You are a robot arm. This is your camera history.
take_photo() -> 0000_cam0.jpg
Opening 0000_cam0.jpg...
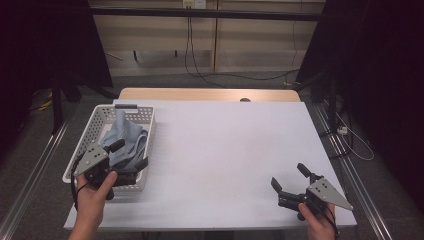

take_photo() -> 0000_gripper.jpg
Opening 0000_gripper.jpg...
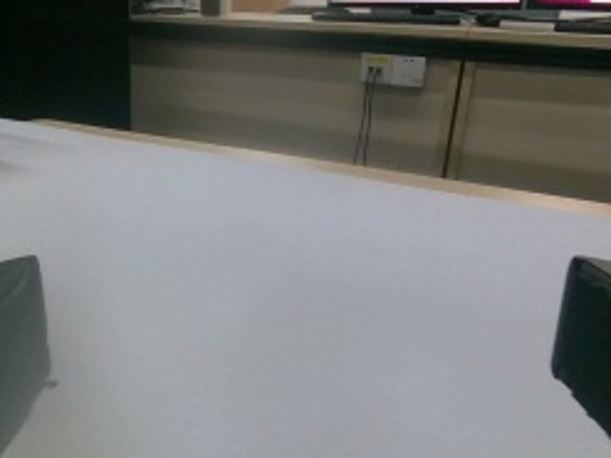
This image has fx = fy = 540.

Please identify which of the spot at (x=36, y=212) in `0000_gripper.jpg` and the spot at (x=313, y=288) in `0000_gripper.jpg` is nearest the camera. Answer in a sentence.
It's the spot at (x=313, y=288) in `0000_gripper.jpg`.

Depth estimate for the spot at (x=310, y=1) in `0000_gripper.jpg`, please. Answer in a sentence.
It's roughly 84.2 in from the lens.

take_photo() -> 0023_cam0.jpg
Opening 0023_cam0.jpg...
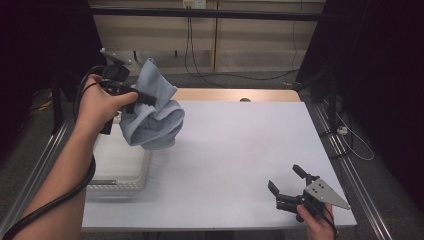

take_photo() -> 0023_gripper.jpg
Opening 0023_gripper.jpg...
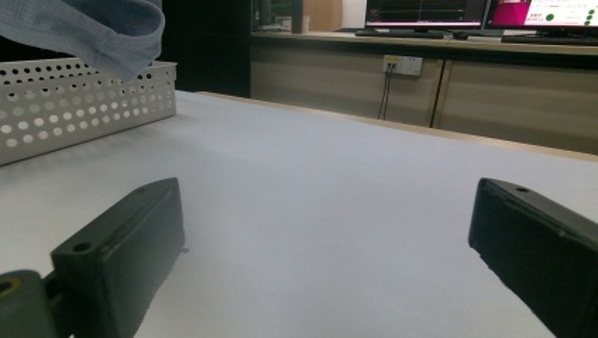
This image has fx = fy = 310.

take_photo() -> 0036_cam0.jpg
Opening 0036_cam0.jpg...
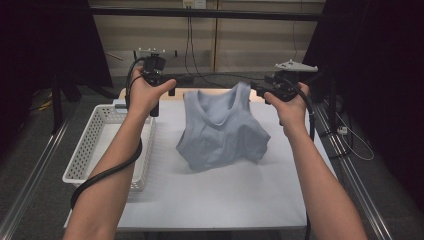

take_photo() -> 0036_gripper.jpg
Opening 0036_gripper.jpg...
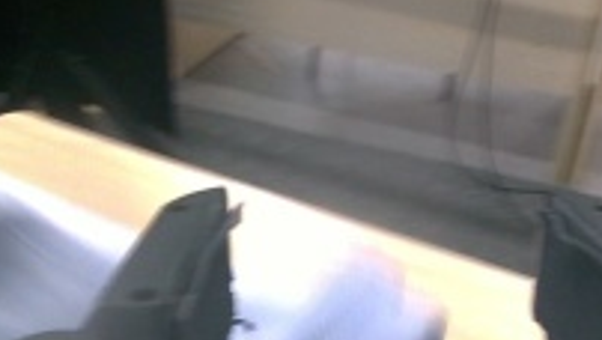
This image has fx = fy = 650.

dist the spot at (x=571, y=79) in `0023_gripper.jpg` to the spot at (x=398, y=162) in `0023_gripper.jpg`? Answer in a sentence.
They're about 50.3 in apart.

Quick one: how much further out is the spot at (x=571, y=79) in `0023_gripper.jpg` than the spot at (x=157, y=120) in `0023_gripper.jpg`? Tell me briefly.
Close to 26.9 in.

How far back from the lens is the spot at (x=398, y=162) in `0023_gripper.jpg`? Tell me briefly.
Looks like 14.0 in.

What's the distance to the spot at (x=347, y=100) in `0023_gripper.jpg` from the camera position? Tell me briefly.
Maybe 63.7 in.

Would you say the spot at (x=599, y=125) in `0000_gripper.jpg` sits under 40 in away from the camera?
no

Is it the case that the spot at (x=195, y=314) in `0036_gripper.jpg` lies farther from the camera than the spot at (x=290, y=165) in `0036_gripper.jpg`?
no

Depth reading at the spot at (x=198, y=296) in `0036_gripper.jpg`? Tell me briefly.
About 3.0 in from the camera.

